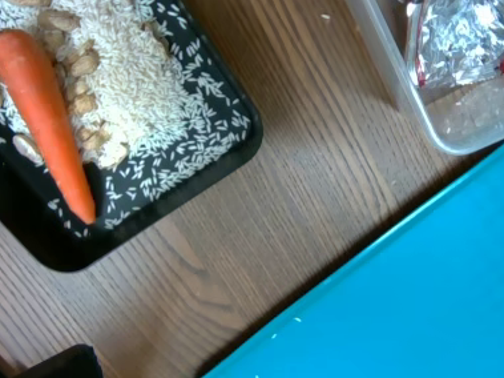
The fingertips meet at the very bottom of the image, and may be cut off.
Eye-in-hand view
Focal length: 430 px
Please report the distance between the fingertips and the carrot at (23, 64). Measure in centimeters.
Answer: Close to 27.0 centimetres.
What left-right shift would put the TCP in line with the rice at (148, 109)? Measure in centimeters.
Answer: It comes to 11.3 centimetres left.
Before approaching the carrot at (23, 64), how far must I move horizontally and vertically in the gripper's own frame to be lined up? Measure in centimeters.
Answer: The in-plane displacement from the gripper axis to the carrot at (23, 64) amounts to 17.3 centimetres left and 4.1 centimetres up.
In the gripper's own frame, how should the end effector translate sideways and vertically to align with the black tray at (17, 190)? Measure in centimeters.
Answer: Move the gripper 21.1 centimetres left and 4.8 centimetres down.
